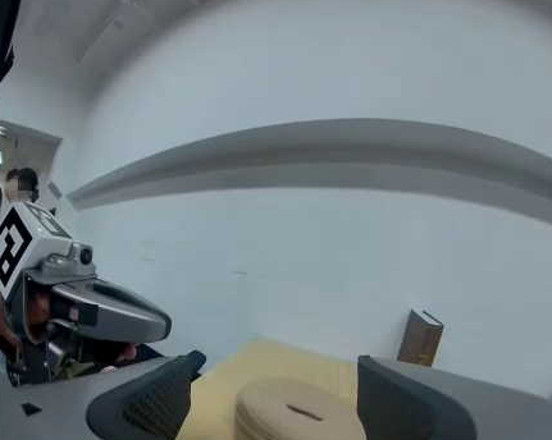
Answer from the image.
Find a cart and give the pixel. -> I can't find the cart in this picture.
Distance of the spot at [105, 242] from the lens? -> 114.8 cm.
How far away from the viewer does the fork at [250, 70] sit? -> I can't answer that: there isn't a fork in the photo.
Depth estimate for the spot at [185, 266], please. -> 82.8 cm.
